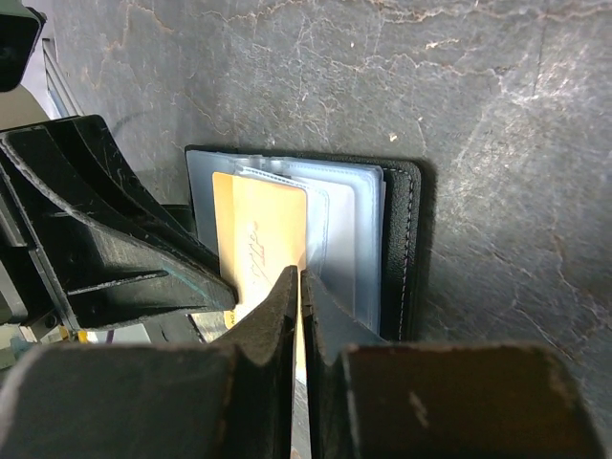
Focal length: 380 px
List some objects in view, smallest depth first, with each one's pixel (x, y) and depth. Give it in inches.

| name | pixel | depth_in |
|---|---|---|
| black leather wallet | [404, 238] | 4.7 |
| yellow card | [261, 226] | 6.4 |

